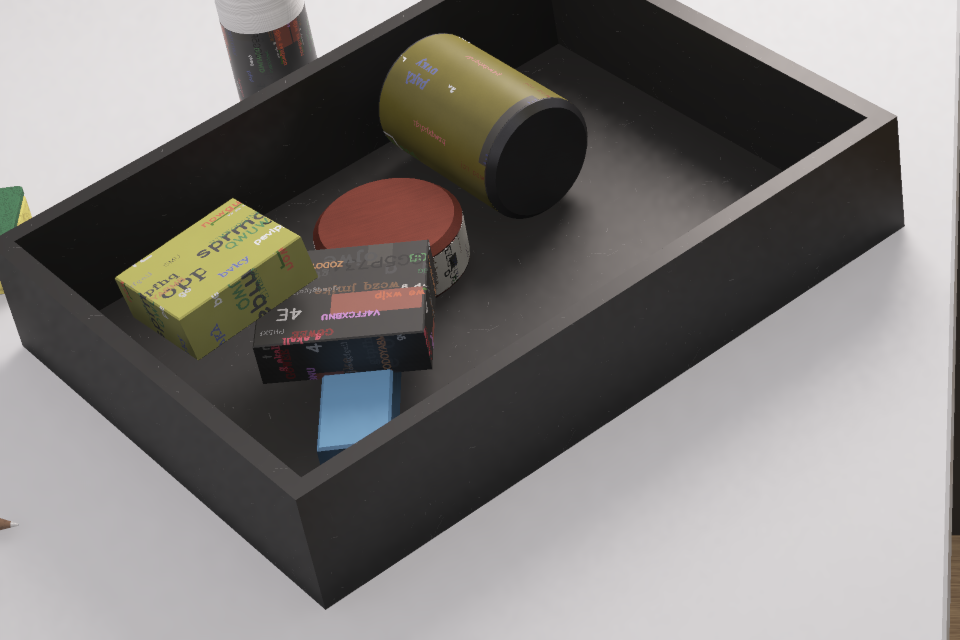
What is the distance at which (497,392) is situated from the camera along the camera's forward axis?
4.324 ft

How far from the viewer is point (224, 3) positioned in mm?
1580

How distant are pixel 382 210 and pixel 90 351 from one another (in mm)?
189

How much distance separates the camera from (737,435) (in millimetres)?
1360

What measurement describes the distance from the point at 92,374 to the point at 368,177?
0.236m

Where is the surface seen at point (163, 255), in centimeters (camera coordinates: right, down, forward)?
(-16.8, -3.4, 141.6)

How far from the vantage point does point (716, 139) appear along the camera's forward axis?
1.553 metres

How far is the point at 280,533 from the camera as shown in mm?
1305

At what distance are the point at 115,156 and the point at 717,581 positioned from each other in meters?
0.543

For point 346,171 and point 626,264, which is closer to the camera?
point 626,264

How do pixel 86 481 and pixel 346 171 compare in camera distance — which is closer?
pixel 86 481

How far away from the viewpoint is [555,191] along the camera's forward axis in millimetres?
1517

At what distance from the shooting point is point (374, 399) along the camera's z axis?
1.383m

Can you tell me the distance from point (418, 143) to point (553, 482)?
264 mm

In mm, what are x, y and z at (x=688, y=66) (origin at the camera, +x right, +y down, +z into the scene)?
(121, -147, 1545)

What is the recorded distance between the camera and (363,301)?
4.600 feet

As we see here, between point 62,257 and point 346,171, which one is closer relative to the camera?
point 62,257
